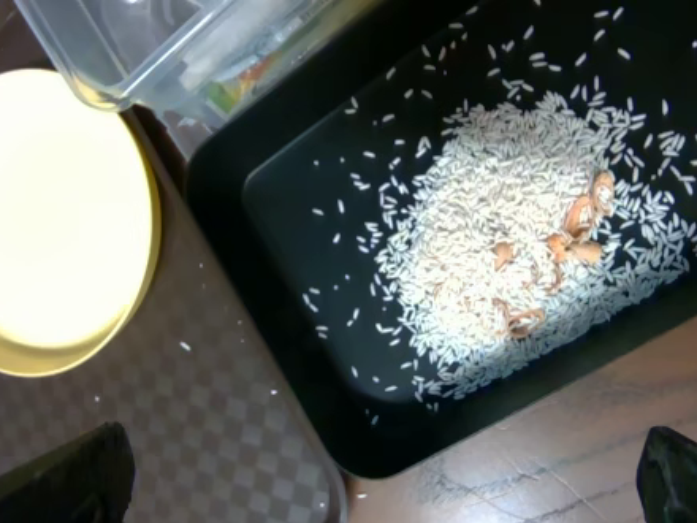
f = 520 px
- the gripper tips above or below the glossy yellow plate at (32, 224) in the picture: below
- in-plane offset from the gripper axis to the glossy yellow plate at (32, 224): left: 22.5 centimeters / down: 3.1 centimeters
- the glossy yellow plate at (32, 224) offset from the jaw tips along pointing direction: 24.1 centimeters
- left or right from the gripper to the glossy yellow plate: left
